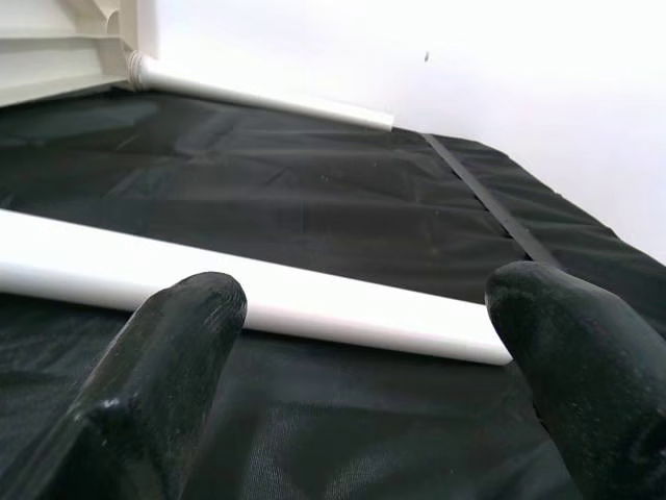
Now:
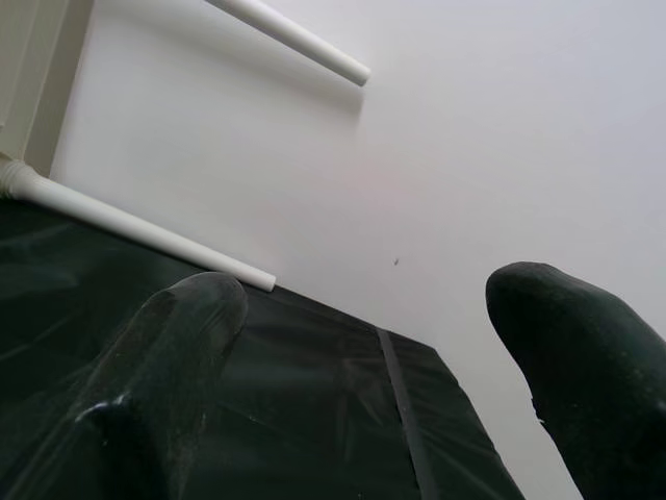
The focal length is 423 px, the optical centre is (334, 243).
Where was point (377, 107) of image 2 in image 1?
out of view
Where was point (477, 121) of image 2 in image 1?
out of view
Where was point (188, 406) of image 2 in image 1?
on the gripper
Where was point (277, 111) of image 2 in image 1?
out of view
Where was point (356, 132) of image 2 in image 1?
out of view
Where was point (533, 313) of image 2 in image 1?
on the gripper
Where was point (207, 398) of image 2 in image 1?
on the gripper
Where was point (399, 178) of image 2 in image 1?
out of view
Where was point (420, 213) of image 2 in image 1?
out of view
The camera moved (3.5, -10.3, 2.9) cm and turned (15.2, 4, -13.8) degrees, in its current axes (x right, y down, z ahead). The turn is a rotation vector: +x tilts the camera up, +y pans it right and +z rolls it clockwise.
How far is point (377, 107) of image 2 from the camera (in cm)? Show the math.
Match in image 1: out of view, so can't triangulate
Depth ≈ 58.2 cm
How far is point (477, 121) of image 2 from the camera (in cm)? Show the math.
Match in image 1: out of view, so can't triangulate
Depth ≈ 58.2 cm
